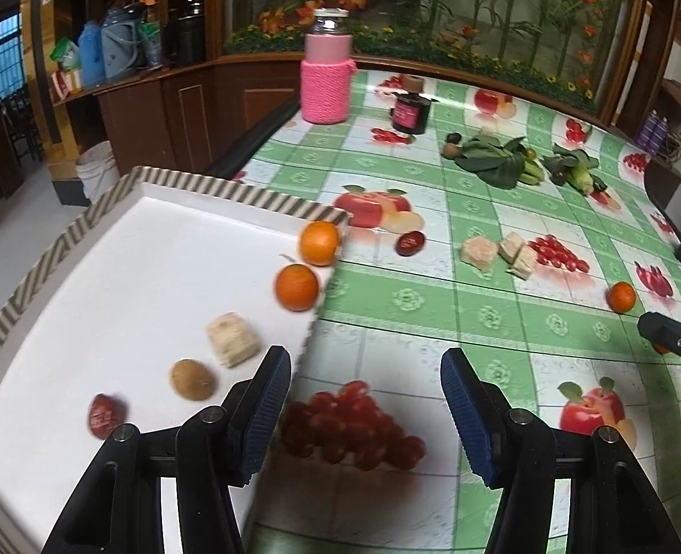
Compare the depth of the spot at pixel (x=477, y=415) and the spot at pixel (x=303, y=203); which is closer to the camera? Answer: The spot at pixel (x=477, y=415).
Compare the depth of the spot at pixel (x=496, y=294) and the spot at pixel (x=199, y=125); which is closer to the camera? Answer: The spot at pixel (x=496, y=294).
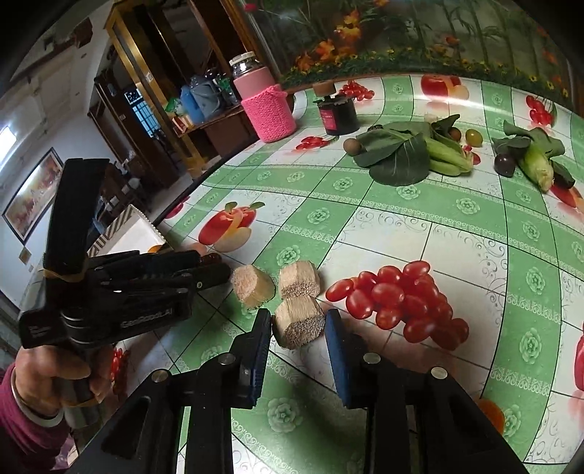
Compare the depth of the dark tin near (x=337, y=111) and the pink knitted jar near (x=268, y=109); which is closer to the camera? Answer: The dark tin.
Compare the depth of the spot at pixel (x=410, y=184) and the spot at pixel (x=265, y=210); which is closer to the camera? Answer: The spot at pixel (x=410, y=184).
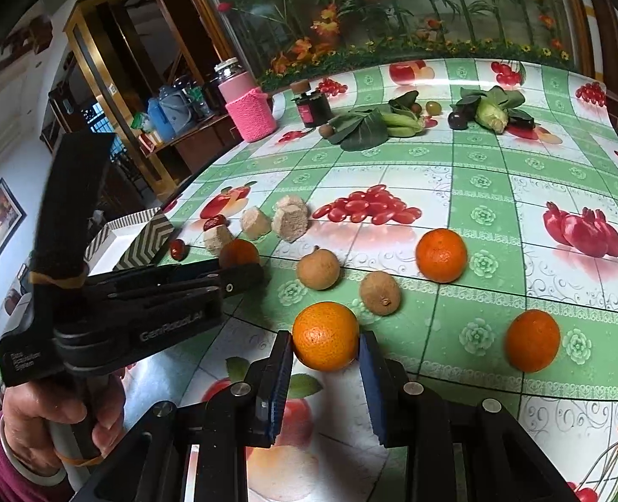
Compare the depth of the spot at pixel (x=128, y=420) and the brighter orange near (x=325, y=335); which is closer to the camera? Answer: The brighter orange near (x=325, y=335).
Compare the depth of the spot at pixel (x=248, y=188) and the spot at pixel (x=205, y=130); which is closer to the camera? Answer: The spot at pixel (x=248, y=188).
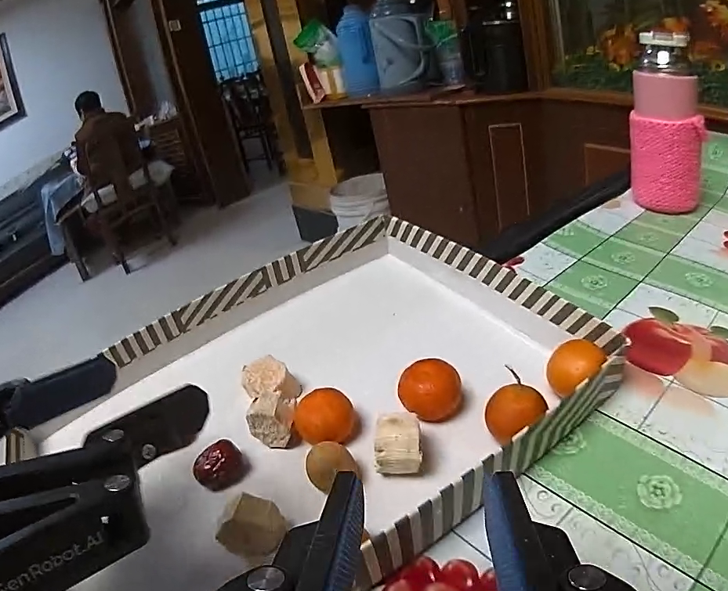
Compare the depth of the spot at pixel (x=440, y=416) and the spot at pixel (x=55, y=304); which is closer to the camera? Answer: The spot at pixel (x=440, y=416).
Compare the depth of the spot at pixel (x=429, y=46) and the spot at pixel (x=581, y=31); which is closer to the camera? Answer: The spot at pixel (x=581, y=31).
